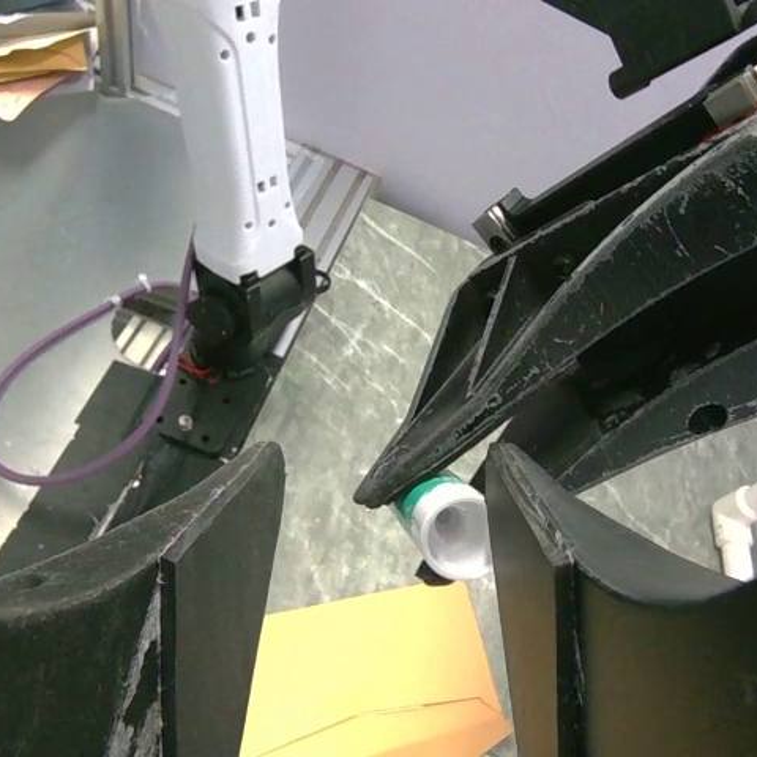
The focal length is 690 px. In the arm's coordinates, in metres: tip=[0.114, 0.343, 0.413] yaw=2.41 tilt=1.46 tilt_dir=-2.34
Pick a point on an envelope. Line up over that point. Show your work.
Envelope: at (372, 686)
Where the gripper would land: (229, 712)
Offset right in the picture ≈ 0.101 m
Offset up in the picture ≈ 0.022 m
Picture right, in the arm's axes = (cos(yaw), sin(yaw)) = (cos(2.41), sin(2.41)) = (-0.744, 0.668)
Picture up, in the arm's axes = (-sin(yaw), cos(yaw)) = (-0.668, -0.744)
Move = offset right × picture right + offset up × picture up = 0.101 × (-0.744, 0.668) + 0.022 × (-0.668, -0.744) = (-0.090, 0.051) m
Goal = tip + move = (0.114, 0.343) + (-0.090, 0.051) = (0.024, 0.394) m
Length of the move = √((-0.090)² + 0.051²) = 0.103 m
Lined up to begin with (within 0.02 m)? 0.103 ≥ 0.02, so no
